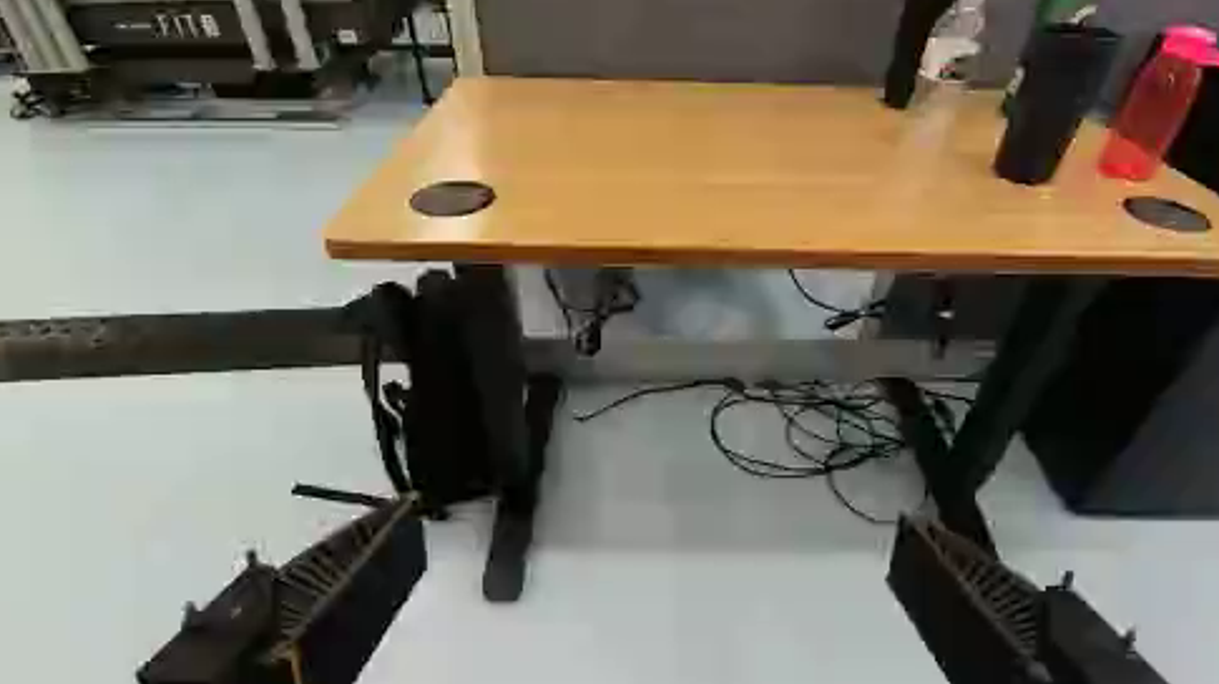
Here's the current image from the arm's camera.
The width of the black cup @ <1066, 64> is 3.2 in.
The black cup @ <1066, 64> and the pink-topped bottle @ <1162, 96> sit about 6.4 in from each other.
